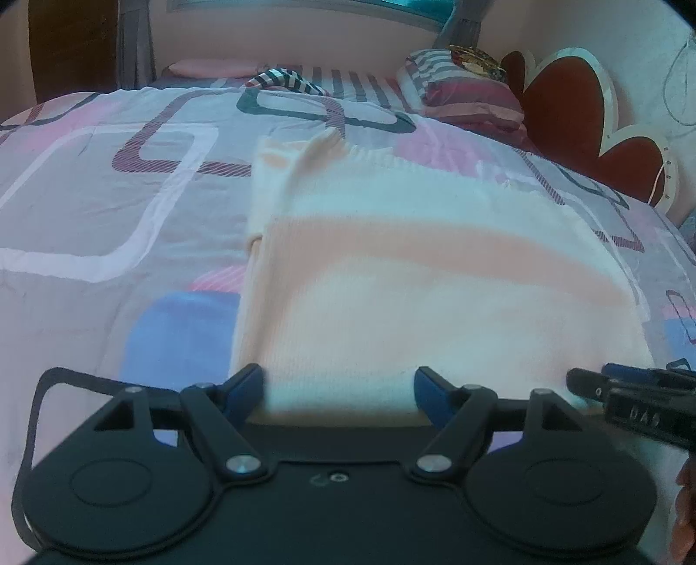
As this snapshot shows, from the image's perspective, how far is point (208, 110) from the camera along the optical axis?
36.1 centimetres

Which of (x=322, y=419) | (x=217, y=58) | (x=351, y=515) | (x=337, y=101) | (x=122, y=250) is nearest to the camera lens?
(x=351, y=515)

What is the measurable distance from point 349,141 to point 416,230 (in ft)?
0.583

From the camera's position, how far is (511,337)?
205 mm

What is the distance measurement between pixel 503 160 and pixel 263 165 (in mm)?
372

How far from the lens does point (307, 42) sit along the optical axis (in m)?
1.436

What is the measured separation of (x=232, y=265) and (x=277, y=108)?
0.969 feet

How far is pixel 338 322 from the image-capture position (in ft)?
0.620

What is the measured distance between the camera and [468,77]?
43.48 inches

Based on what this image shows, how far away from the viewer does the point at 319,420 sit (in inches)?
6.02

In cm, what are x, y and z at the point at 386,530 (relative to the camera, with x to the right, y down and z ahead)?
(0.8, 3.9, 4.3)

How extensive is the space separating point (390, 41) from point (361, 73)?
0.933ft

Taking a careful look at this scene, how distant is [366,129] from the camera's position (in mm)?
383

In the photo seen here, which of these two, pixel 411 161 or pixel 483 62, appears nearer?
pixel 411 161

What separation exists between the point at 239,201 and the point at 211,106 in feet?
0.801

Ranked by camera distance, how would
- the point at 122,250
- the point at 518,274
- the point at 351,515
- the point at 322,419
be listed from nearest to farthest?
the point at 351,515 → the point at 322,419 → the point at 122,250 → the point at 518,274

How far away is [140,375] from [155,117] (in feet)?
1.203

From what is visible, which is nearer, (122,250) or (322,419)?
(322,419)

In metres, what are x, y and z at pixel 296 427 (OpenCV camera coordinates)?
(-0.022, 0.065, 0.148)

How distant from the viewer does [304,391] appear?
15.9 cm

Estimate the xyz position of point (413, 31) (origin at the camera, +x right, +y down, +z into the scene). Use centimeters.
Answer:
(42.7, -154.6, 139.1)

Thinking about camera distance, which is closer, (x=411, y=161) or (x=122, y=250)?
(x=122, y=250)

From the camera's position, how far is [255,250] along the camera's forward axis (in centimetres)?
20.7
